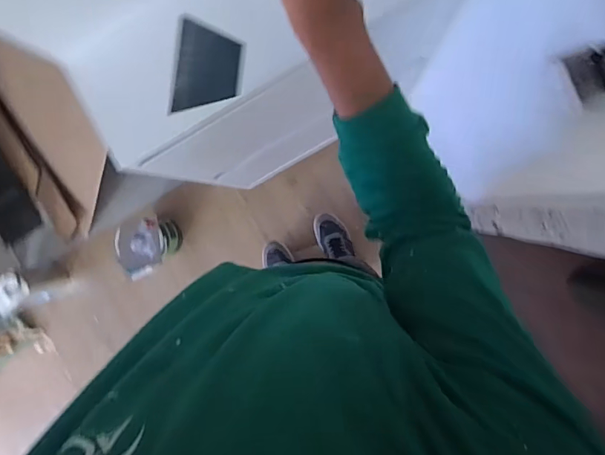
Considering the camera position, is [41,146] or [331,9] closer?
[331,9]

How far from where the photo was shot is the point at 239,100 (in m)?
0.66

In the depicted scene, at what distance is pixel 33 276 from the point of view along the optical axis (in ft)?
6.09

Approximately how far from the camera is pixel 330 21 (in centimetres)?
32.2

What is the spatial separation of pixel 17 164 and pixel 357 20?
180.6 centimetres

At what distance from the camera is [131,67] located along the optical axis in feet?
2.15

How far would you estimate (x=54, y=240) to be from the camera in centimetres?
186.2

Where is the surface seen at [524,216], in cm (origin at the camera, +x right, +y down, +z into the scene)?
(52.2, -2.6, 102.7)

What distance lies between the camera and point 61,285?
75.77 inches

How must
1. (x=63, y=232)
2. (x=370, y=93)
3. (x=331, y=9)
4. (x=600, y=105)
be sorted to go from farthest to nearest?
1. (x=63, y=232)
2. (x=600, y=105)
3. (x=370, y=93)
4. (x=331, y=9)

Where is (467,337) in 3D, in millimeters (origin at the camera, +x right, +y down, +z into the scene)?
(119, 78, 320)

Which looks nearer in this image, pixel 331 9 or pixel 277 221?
pixel 331 9

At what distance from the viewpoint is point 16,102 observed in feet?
5.33

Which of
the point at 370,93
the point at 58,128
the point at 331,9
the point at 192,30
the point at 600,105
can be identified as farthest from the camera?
the point at 58,128

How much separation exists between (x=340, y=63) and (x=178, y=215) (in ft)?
5.16

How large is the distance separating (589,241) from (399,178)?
577 mm

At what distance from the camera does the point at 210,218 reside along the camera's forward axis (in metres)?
1.79

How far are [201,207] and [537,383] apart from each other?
164.7 centimetres

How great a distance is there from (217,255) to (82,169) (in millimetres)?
603

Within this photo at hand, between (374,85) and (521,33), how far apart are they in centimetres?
45.4

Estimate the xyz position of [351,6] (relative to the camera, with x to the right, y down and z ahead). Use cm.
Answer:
(3.8, -17.2, 33.5)

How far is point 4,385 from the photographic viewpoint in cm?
189.4

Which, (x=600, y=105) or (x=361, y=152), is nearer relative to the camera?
(x=361, y=152)
